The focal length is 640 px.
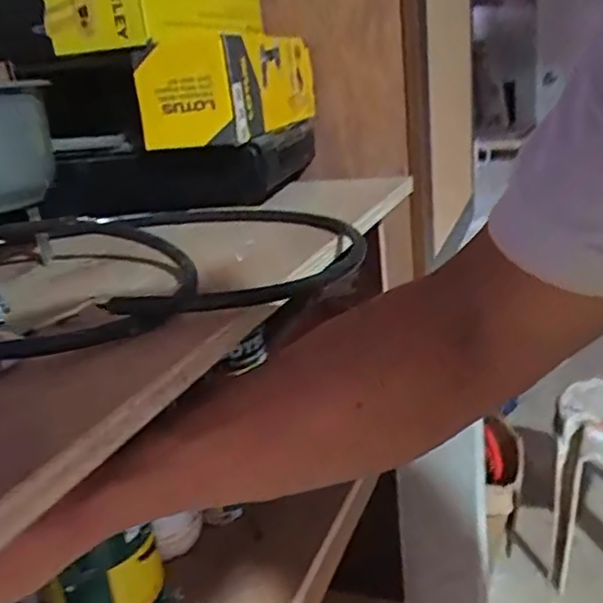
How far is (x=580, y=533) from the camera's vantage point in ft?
5.155

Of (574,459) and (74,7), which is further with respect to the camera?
(574,459)

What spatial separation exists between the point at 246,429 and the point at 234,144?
0.384 meters

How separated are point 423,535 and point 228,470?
28.99 inches

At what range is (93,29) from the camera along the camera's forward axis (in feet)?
2.038

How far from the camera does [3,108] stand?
0.497 m

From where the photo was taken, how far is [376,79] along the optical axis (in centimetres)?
94.2

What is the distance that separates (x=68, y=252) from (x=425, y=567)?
745 mm

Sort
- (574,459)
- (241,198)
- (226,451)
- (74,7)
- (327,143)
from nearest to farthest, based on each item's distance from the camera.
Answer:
(226,451)
(74,7)
(241,198)
(327,143)
(574,459)

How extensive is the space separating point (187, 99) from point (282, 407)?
394 millimetres

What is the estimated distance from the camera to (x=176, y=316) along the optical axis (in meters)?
0.386

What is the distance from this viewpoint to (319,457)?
351 mm

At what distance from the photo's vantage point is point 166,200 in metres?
0.687

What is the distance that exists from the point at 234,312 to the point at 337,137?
59.5cm

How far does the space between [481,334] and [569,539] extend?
1363 mm

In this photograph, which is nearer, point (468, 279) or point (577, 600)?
point (468, 279)

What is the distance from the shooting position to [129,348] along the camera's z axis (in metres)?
0.369

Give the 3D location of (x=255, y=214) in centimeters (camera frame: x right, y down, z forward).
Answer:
(-4.7, -8.9, 66.2)

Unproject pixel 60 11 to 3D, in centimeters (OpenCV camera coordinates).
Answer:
(-24.4, -29.4, 65.4)

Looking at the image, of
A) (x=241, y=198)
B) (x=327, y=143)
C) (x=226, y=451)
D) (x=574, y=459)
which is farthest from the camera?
(x=574, y=459)

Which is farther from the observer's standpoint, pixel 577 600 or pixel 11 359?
pixel 577 600

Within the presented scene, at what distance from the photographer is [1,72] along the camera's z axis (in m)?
0.673

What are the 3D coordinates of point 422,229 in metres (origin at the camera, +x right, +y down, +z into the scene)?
(0.179, -0.107, 0.954)
